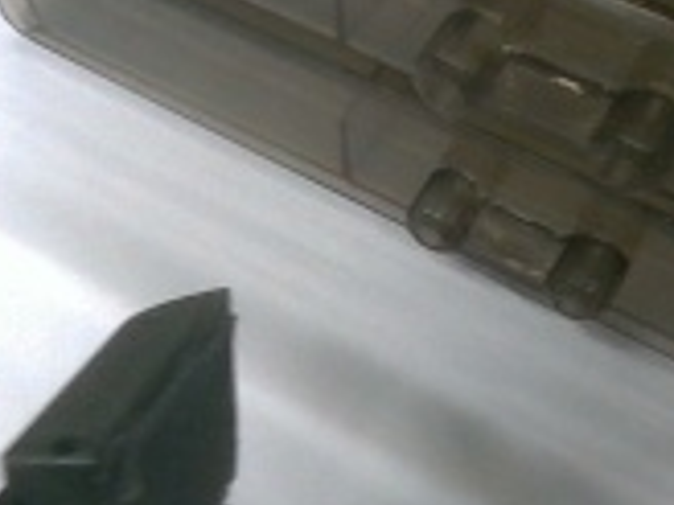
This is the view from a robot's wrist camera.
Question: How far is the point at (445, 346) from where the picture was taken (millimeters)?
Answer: 156

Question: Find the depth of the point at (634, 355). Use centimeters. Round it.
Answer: 15

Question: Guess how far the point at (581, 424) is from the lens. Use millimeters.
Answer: 147

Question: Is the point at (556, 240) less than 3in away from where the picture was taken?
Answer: No

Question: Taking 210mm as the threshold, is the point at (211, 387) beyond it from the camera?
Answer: No

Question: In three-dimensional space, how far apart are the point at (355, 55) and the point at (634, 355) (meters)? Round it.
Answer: 0.07

